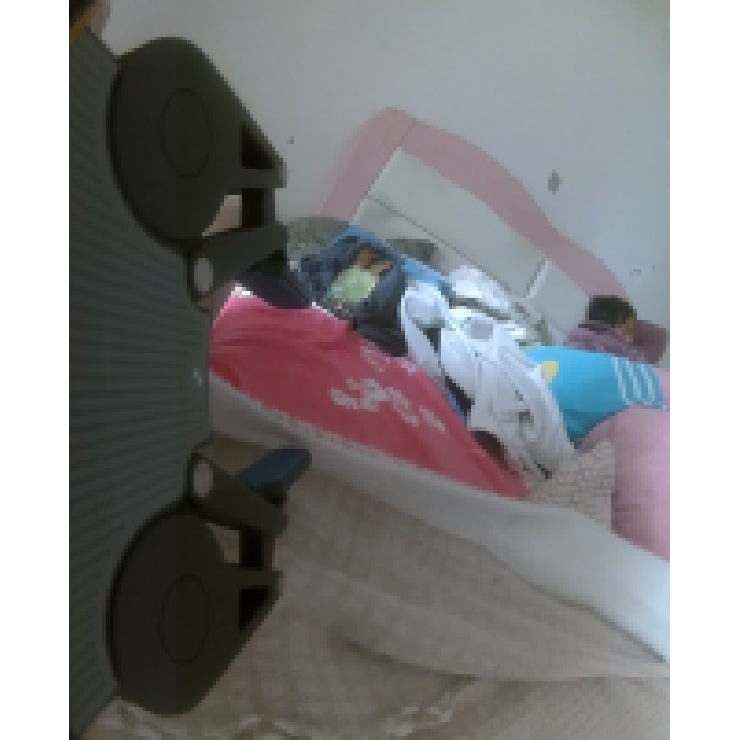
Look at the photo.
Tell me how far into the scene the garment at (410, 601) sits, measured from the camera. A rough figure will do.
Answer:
15 cm
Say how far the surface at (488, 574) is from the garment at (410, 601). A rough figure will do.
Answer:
8 cm
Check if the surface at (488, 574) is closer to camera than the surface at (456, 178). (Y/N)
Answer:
Y
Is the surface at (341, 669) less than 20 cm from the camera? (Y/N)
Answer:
Y
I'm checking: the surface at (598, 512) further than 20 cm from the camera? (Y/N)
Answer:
Y
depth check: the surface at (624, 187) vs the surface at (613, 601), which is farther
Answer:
the surface at (624, 187)
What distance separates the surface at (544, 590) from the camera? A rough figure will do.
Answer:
22 cm
